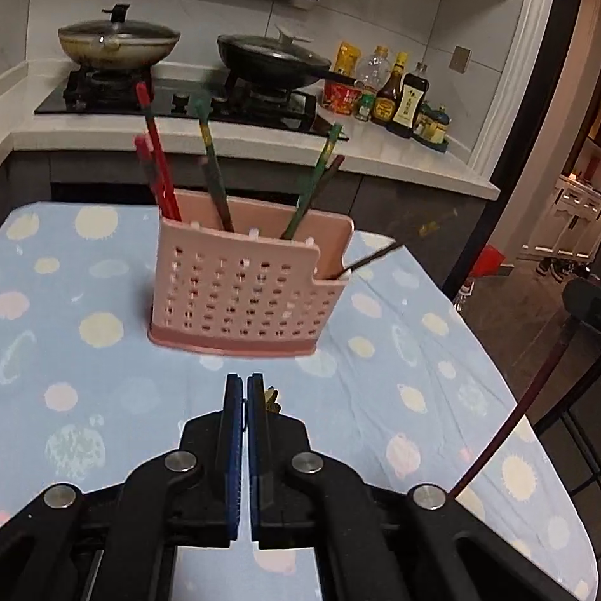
Tell me if the pink perforated utensil holder is wider than 30 centimeters.
(A) Yes
(B) No
B
How far would I have to move to get from the stove @ (90,92) to the chopstick @ (140,86) in a straight line?
(A) 49 centimeters
(B) 97 centimeters
(C) 69 centimeters
C
Where along the depth axis is the pink perforated utensil holder, counting from the camera?
(A) 22 centimeters
(B) 35 centimeters
B
